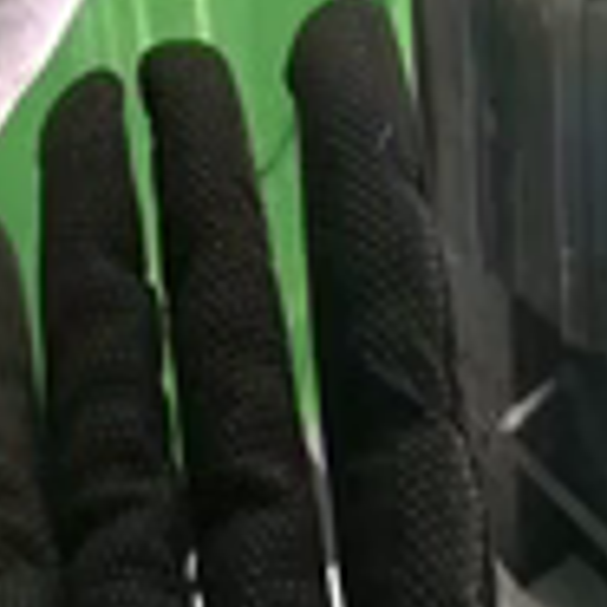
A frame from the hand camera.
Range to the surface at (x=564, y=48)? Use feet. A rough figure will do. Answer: About 8 ft.
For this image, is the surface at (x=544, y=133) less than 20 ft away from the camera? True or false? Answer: True.
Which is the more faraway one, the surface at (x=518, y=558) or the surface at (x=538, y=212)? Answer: The surface at (x=518, y=558).
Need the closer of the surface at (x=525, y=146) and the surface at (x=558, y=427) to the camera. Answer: The surface at (x=525, y=146).
